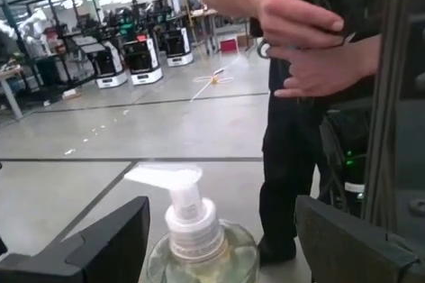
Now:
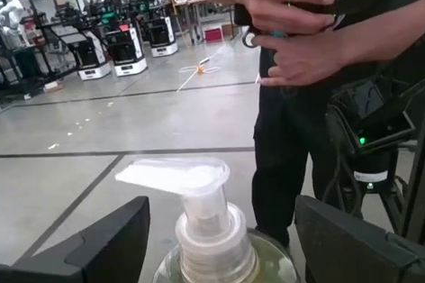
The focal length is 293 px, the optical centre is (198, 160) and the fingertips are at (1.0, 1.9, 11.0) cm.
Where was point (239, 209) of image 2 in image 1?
[213, 202]
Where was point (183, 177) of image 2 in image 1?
[171, 176]
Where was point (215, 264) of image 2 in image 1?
[193, 239]
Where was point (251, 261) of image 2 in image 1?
[220, 240]
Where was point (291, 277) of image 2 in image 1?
[250, 255]
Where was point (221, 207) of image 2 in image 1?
[197, 198]
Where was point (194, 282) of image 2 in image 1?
[178, 254]
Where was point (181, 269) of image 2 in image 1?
[170, 248]
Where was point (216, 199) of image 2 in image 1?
[193, 192]
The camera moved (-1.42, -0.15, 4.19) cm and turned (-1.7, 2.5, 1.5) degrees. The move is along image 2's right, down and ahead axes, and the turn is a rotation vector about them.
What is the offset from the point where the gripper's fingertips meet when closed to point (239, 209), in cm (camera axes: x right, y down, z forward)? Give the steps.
Match in image 1: (213, 202)
Lens distortion: small
Corrected for the turn = (213, 202) rotated by (1.7, -2.5, -1.5) degrees = (201, 193)
Shift in x = 201 - 239 = -38 px
Pixels from centre = 201 - 198 = 3 px
Depth = (focal length × move right - pixels from centre × move ahead) / shift = (293 × (-1.42) - 3 × 4.19) / (-38) = (-416.06 - 12.57) / (-38) = -428.63 / (-38) = 11.3 cm
Right of the camera = (x - centre x) × depth / focal length = (239 - 198) × 11.3 / 293 = 1.6 cm
Down from the camera = (y - centre y) × depth / focal length = (209 - 160) × 11.3 / 293 = 1.9 cm
Offset = (right, down, depth) - fingertips = (1.6, 1.9, 11.3) - (1.0, 1.9, 11.0) = (0.6, 0.0, 0.3) cm
If I closed now, would that point be between the fingertips? yes
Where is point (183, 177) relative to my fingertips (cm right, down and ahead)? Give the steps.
Match in image 1: (171, 176)
Lens distortion: small
Corrected for the turn = (171, 176) rotated by (1.7, -2.5, -1.5) degrees = (158, 168)
Shift in x = 158 - 183 = -25 px
Pixels from centre = 158 - 198 = -40 px
Depth = (focal length × move right - pixels from centre × move ahead) / shift = (293 × (-1.42) - (-40) × 4.19) / (-25) = (-416.06 - (-167.6)) / (-25) = -248.46 / (-25) = 9.9 cm
Right of the camera = (x - centre x) × depth / focal length = (183 - 198) × 9.9 / 293 = -0.5 cm
Down from the camera = (y - centre y) × depth / focal length = (177 - 160) × 9.9 / 293 = 0.6 cm
Offset = (right, down, depth) - fingertips = (-0.5, 0.6, 9.9) - (1.0, 1.9, 11.0) = (-1.5, -1.3, -1.1) cm
If I closed now, would that point be between the fingertips? maybe
